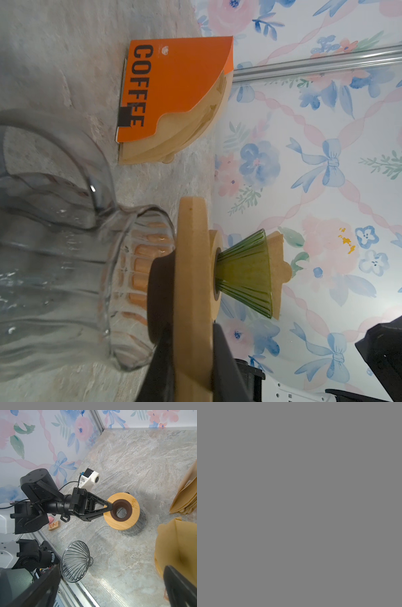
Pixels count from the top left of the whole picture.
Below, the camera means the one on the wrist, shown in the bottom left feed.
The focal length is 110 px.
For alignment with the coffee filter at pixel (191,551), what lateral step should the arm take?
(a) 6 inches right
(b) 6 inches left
a

